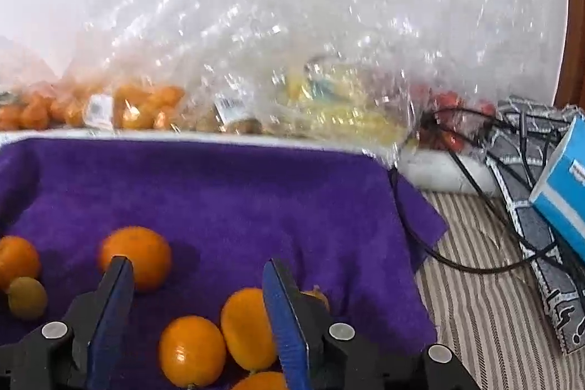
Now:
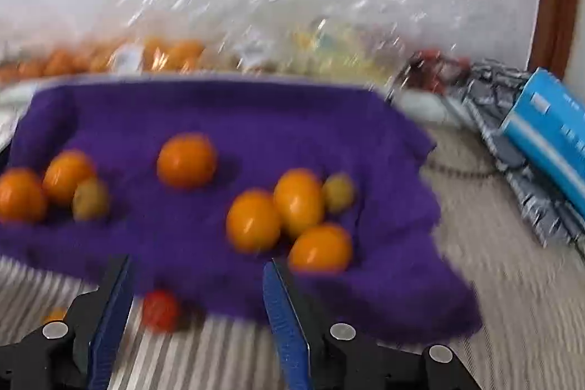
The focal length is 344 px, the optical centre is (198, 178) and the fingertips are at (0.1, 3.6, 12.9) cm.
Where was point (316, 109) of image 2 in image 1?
[303, 181]
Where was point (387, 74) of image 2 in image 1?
[394, 134]
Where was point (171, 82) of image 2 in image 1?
[139, 142]
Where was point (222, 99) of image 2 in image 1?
[193, 167]
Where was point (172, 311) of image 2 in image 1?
out of view
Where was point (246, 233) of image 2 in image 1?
[180, 369]
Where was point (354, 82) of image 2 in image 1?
[350, 146]
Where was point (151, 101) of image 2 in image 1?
[117, 164]
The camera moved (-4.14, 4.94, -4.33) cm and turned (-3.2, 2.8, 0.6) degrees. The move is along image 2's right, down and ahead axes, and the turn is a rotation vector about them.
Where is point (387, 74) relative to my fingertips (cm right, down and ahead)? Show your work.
Match in image 1: (394, 134)
Lens distortion: too large to triangulate
Depth ≈ 27.3 cm
Right of the camera ≈ 17.5 cm
Down from the camera ≈ -9.6 cm
Offset = (right, down, depth) − fingertips = (17.5, -9.6, 27.3) − (0.1, 3.6, 12.9) = (17.4, -13.2, 14.4) cm
Is that point where the fingertips would close? no
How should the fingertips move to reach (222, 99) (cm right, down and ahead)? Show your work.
Match in image 1: (193, 167)
Lens distortion: small
With the camera's turn undone = (193, 167) rotated by (3.2, -2.8, -0.6) degrees = (176, 148)
Parallax in y = 148 − 99 = 49 px
Pixels from centre = 148 − 178 = -30 px
Depth = (focal length × move down − pixels from centre × move ahead) ÷ parallax = (344 × 4.94 − (-30) × (-4.33)) ÷ 49 = (1699.36 − 129.9) ÷ 49 = 1569.46 ÷ 49 = 32.0 cm
Right of the camera ≈ 2.3 cm
Down from the camera ≈ -7.5 cm
Offset = (right, down, depth) − fingertips = (2.3, -7.5, 32.0) − (0.1, 3.6, 12.9) = (2.2, -11.1, 19.1) cm
Is that point where the fingertips would close? no
